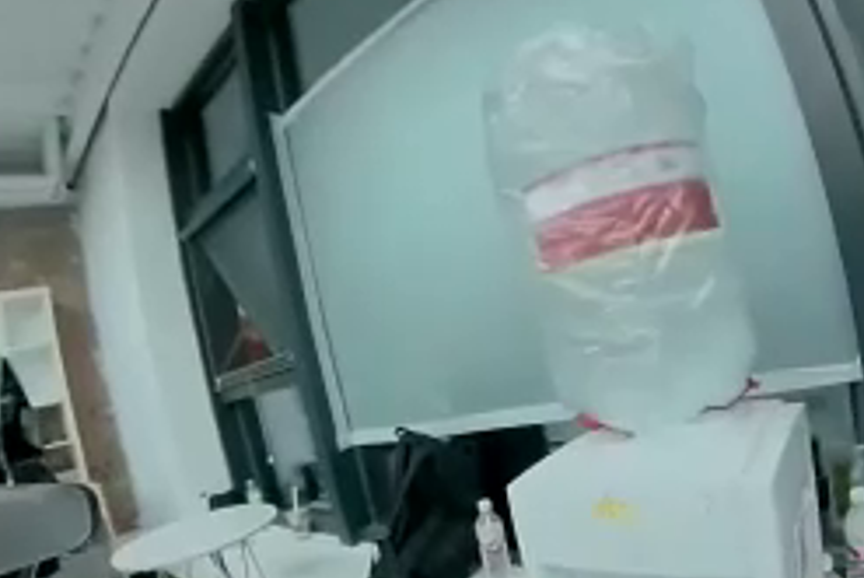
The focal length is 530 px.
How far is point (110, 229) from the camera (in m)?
2.740
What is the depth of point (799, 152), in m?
0.909
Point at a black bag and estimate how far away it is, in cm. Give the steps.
Location: (432, 551)
Endpoints: (389, 523), (477, 547)
Apparent size = √((477 − 389)² + (547 − 523)²) = 91 px
Real size ≈ 25.4 cm
Distance from the camera = focal length × real size / apparent size = 530 × 25.4 / 91 = 147.9 cm
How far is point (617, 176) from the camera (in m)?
0.535
